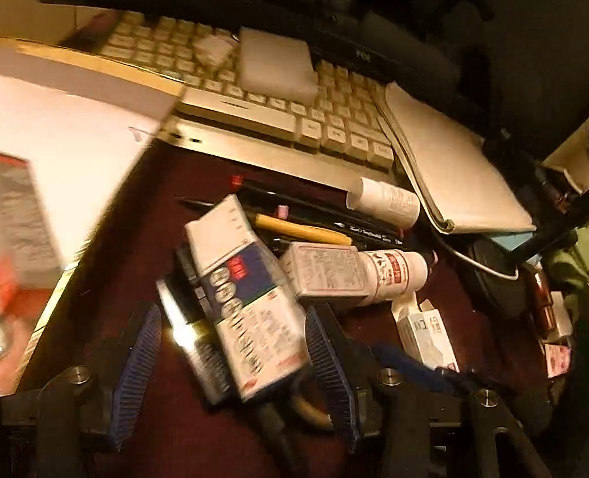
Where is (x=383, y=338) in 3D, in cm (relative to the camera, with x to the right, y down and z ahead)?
(6.2, 6.7, 22.4)

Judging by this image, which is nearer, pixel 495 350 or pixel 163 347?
pixel 163 347

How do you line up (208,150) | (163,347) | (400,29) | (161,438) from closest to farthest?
1. (161,438)
2. (163,347)
3. (208,150)
4. (400,29)

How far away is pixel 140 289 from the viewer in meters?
0.176

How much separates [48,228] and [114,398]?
0.369ft

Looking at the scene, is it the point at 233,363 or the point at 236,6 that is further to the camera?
the point at 236,6

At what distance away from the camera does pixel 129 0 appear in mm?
251

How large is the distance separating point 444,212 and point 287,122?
0.149m

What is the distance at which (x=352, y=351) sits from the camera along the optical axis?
9.4cm

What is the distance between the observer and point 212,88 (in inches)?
10.20

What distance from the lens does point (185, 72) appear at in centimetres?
25.7

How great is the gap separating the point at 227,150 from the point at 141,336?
0.638 ft

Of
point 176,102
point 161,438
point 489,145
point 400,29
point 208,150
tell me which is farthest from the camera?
point 489,145

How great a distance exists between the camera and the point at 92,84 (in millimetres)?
214

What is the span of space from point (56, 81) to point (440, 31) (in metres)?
0.367

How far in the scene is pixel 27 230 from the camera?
12.9 centimetres

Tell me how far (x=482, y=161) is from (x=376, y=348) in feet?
0.921

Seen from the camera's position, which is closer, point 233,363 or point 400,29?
point 233,363

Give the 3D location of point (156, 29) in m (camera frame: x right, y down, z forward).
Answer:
(-0.123, -0.200, 0.267)

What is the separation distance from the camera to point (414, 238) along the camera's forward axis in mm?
297

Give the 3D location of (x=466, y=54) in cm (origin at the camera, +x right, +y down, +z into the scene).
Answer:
(20.1, -19.7, 31.2)

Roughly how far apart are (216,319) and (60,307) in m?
0.071

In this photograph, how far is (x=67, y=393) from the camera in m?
0.061
